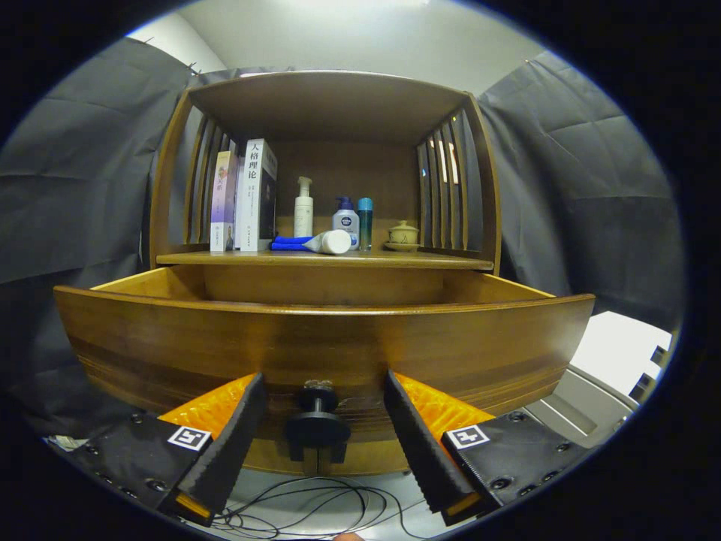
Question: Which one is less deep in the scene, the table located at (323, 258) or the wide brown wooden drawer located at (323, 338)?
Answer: The wide brown wooden drawer

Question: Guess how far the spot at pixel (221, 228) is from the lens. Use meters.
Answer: 0.414 meters

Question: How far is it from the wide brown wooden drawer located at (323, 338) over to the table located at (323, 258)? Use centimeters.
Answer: 19.1 centimeters

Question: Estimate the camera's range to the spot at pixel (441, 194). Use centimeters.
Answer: 53.7 centimeters

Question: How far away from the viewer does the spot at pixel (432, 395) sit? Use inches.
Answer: 4.5 inches

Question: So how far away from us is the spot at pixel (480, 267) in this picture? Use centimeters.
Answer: 35.4 centimeters

